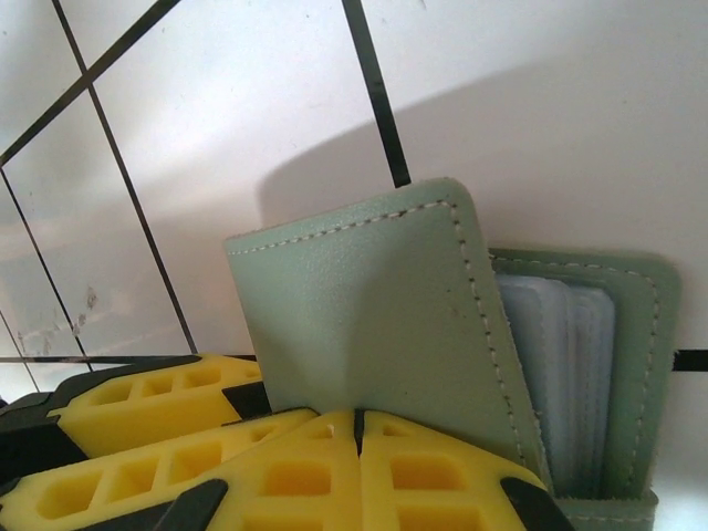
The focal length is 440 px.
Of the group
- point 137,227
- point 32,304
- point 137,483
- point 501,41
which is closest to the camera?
point 501,41

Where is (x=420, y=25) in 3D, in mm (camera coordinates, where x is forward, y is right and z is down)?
(67, 10, -38)

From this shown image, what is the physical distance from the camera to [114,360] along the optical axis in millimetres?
172

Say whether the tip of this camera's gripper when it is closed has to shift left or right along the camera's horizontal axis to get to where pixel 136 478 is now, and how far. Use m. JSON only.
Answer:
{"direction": "left", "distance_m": 0.046}

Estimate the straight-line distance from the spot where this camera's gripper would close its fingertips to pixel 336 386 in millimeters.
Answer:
13

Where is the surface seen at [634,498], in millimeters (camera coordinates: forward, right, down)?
(73, 47, 39)

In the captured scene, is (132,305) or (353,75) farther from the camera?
(132,305)

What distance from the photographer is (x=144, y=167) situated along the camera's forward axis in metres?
0.118

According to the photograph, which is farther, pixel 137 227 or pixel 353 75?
pixel 137 227

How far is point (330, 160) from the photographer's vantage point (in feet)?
0.278

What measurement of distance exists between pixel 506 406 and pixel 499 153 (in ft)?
0.131

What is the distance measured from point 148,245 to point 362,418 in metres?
0.086

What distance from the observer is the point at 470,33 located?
6.4 centimetres

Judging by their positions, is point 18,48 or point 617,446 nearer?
point 617,446

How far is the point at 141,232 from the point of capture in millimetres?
130

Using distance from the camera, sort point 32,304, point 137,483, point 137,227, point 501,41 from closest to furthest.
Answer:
point 501,41
point 137,483
point 137,227
point 32,304

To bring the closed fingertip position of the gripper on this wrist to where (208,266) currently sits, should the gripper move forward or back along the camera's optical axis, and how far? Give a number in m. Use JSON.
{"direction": "forward", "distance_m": 0.024}

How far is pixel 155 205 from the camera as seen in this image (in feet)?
0.396

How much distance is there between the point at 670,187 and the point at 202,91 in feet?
0.294

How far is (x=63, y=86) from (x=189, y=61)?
0.187ft

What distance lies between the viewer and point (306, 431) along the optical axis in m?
0.078

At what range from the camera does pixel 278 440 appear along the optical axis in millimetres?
75

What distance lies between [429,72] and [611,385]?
0.188 ft

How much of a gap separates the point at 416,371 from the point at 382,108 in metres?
0.046

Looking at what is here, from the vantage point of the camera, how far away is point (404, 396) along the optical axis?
80 millimetres

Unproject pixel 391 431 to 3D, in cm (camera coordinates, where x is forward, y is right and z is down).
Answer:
(7.9, 0.7, 2.9)

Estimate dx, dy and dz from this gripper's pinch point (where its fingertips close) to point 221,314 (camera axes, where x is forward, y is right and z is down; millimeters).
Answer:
(29, -39, -22)
